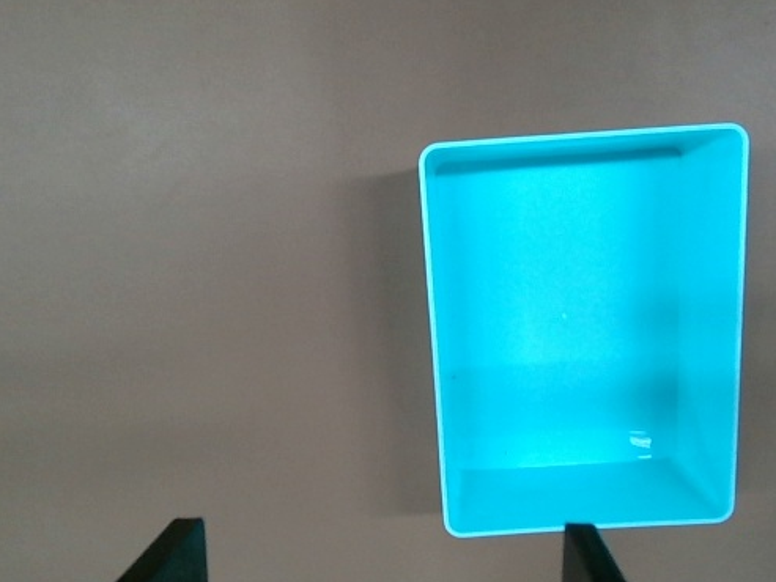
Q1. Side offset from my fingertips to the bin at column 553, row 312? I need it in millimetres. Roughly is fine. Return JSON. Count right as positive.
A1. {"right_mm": 122}

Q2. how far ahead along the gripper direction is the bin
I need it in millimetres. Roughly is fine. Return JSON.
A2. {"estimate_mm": 375}

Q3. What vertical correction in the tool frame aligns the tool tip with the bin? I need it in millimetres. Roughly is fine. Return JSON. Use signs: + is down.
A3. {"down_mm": -18}

